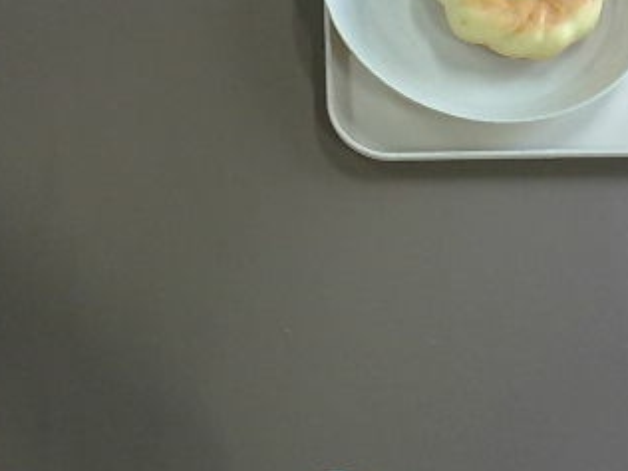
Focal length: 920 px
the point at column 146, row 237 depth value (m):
0.47
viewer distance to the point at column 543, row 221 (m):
0.49
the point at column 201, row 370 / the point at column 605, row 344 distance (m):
0.20
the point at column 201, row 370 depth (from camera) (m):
0.45
